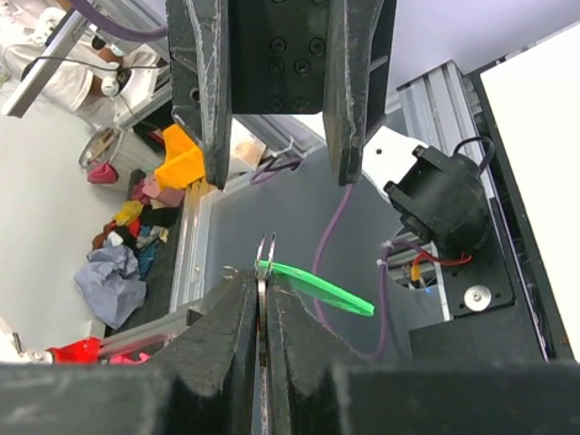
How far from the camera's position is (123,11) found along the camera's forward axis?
0.67 m

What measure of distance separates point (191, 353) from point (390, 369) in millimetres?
56

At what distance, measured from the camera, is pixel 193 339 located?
8.9 centimetres

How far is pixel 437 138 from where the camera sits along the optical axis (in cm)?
68.5

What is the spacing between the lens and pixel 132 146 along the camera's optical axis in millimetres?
2562

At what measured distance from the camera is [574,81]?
23.62 inches

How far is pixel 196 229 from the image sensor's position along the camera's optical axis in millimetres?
955

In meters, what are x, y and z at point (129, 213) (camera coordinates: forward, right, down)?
(2.494, -0.834, -0.019)

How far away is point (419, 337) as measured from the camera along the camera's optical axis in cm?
56.6

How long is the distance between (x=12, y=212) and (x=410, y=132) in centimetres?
209.5

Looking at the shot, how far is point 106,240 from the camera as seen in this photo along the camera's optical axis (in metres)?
2.39

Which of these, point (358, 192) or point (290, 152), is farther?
point (290, 152)

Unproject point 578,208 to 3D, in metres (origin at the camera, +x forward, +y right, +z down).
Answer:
(0.526, 0.308, -0.009)

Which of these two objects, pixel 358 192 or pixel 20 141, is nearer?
pixel 358 192

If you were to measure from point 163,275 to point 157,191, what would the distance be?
1.450ft

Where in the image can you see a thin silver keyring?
(264, 258)

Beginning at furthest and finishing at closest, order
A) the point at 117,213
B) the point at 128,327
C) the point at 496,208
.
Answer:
1. the point at 117,213
2. the point at 128,327
3. the point at 496,208

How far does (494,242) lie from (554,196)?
81mm
